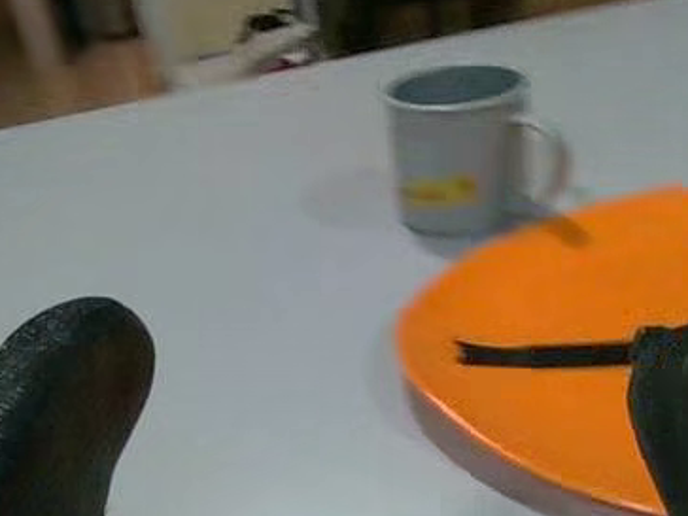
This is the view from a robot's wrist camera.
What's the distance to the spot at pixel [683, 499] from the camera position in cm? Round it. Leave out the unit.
9
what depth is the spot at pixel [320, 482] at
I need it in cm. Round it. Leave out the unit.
28
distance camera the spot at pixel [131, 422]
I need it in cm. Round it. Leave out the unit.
10
